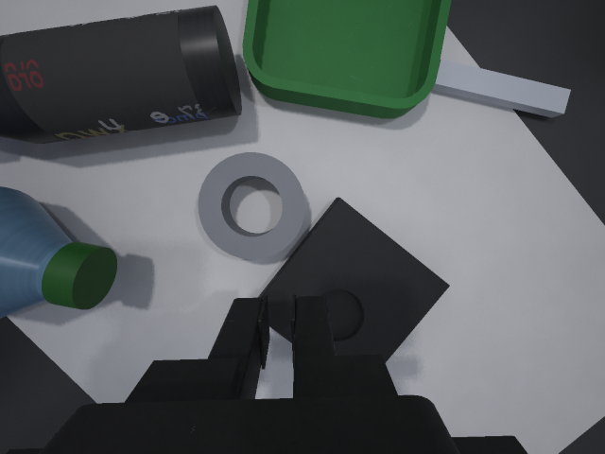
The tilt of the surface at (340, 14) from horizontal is 0°.
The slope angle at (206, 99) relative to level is 58°.
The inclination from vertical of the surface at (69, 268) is 61°.
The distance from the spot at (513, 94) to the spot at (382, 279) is 13 centimeters.
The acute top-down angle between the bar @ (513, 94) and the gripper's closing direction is 14°.
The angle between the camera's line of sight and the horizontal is 85°.
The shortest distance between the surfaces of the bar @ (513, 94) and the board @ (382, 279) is 8 centimeters.
